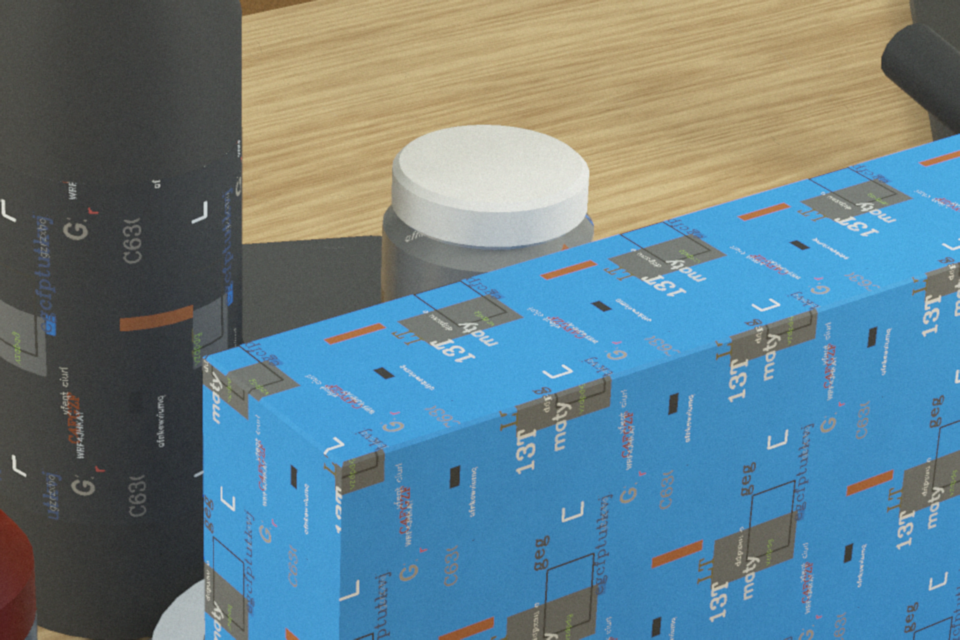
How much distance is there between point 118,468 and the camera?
2.835 feet

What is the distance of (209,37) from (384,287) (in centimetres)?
10.6

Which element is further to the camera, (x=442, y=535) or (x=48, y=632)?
(x=48, y=632)

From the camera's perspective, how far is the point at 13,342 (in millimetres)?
855

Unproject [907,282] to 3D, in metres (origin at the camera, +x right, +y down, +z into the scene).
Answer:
(0.100, -0.009, 0.698)

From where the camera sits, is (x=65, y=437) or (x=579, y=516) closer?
(x=579, y=516)

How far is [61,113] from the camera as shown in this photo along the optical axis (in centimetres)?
81.2

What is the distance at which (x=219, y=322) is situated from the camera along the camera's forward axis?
0.863 m

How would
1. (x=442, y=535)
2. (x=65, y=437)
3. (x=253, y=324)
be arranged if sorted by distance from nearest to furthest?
(x=442, y=535) → (x=65, y=437) → (x=253, y=324)

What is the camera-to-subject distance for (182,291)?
33.30 inches

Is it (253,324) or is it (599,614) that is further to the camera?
(253,324)

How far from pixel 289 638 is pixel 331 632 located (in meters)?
0.020

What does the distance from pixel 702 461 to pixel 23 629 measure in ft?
0.580

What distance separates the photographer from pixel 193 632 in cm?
85.4

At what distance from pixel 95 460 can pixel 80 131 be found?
104 millimetres

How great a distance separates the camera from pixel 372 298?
3.528 ft

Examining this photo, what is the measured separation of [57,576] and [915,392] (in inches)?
11.41

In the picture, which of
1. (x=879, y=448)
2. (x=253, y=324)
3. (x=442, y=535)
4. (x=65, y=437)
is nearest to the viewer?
(x=442, y=535)

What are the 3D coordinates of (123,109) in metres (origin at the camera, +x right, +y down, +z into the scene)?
(-0.097, -0.057, 0.812)

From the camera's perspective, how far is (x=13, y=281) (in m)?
0.845

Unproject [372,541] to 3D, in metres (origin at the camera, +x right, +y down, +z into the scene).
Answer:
(-0.023, 0.046, 0.629)

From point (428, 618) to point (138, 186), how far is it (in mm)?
219

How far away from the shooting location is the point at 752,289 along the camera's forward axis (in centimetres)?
69.1
